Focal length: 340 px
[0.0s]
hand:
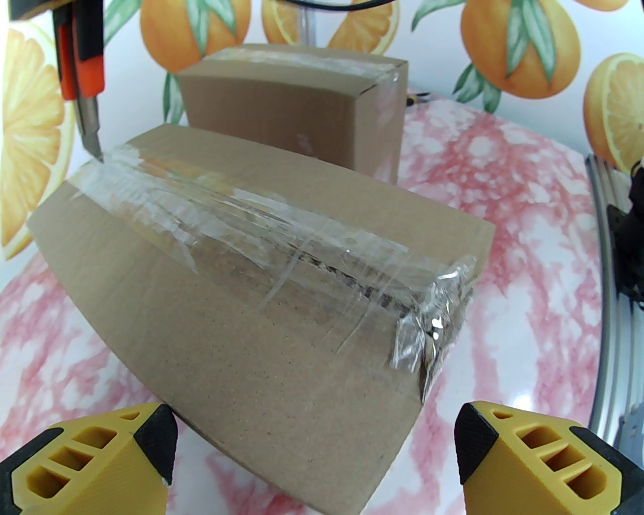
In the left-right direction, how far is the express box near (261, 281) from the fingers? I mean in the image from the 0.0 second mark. About 11 mm to the left.
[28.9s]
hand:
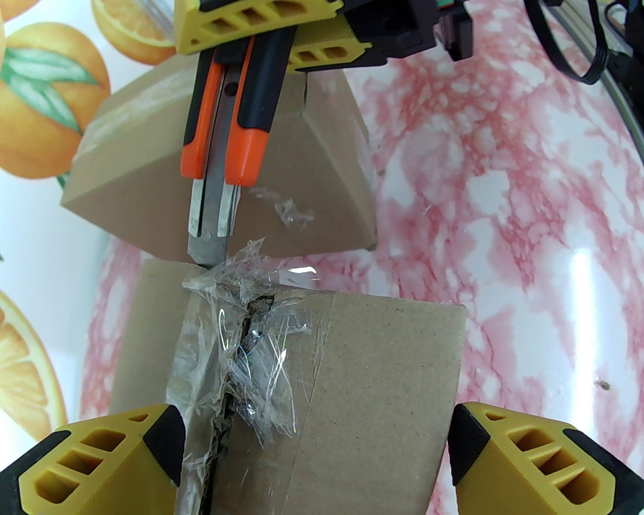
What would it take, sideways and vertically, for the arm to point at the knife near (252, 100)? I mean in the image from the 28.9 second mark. The move is 12 mm to the left and 83 mm up.
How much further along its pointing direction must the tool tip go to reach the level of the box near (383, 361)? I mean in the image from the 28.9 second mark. Approx. 7 mm.
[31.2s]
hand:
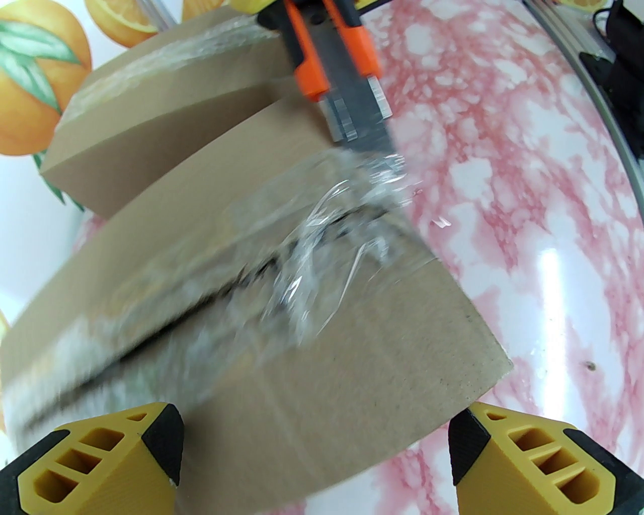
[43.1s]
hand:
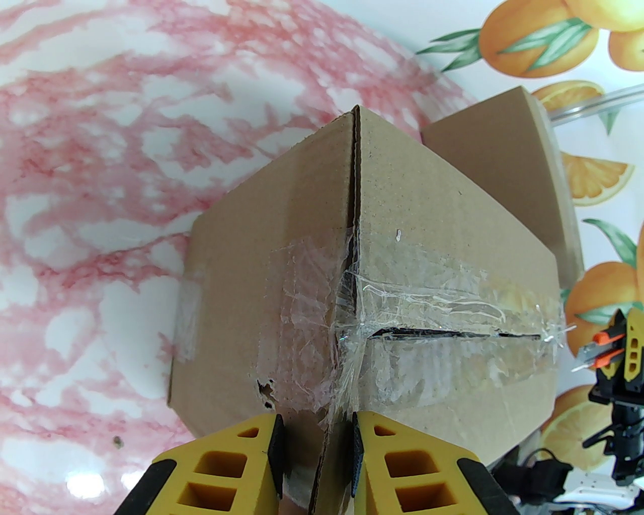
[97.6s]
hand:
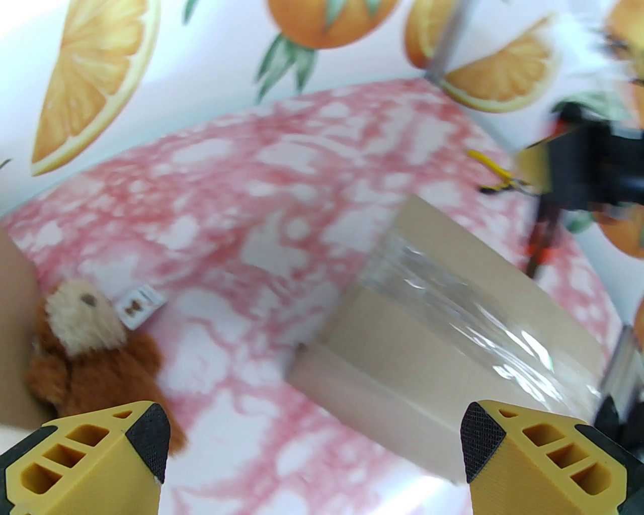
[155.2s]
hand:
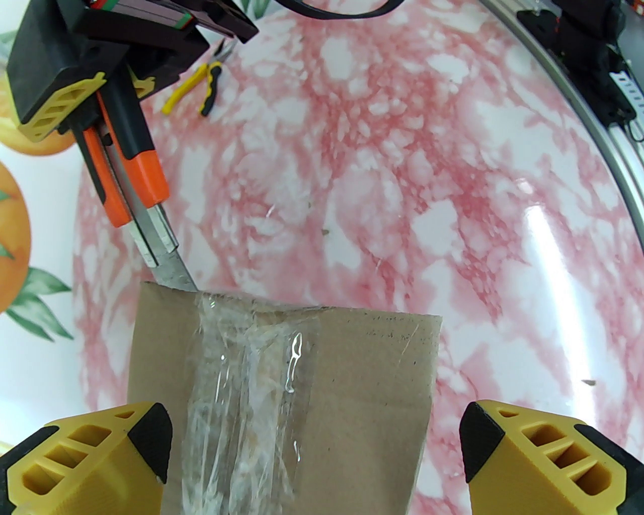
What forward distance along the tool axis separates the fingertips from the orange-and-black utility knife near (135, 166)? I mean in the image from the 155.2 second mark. 48 mm forward.
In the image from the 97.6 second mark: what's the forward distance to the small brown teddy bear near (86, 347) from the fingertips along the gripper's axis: Something like 99 mm.
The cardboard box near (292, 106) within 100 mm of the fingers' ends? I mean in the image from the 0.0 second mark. no
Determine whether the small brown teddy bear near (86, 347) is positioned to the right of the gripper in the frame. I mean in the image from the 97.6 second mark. no
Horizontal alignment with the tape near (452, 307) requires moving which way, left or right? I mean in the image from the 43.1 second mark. Easy: right.
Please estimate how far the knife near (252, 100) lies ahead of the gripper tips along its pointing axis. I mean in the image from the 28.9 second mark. 49 mm more.
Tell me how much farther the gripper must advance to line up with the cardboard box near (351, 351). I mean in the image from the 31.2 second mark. The cardboard box near (351, 351): 6 mm.
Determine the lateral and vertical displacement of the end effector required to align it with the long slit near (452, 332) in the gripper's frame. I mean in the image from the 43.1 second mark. Just 58 mm to the right and 5 mm up.
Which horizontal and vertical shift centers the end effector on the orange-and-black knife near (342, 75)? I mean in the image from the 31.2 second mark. Translate 18 mm to the right and 91 mm up.
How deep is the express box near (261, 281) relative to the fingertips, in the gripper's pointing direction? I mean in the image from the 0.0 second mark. Estimated 40 mm.
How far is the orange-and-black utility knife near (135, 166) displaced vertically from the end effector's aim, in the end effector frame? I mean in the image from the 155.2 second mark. Nudge it 64 mm up.
